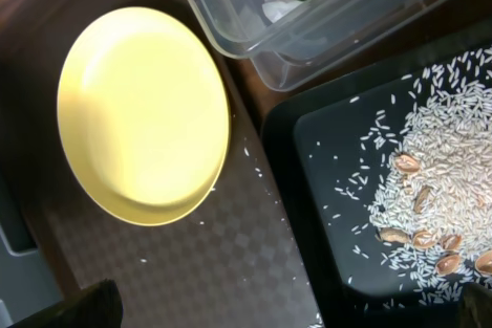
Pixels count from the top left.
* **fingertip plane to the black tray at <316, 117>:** 18.4 cm
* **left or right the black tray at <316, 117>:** right
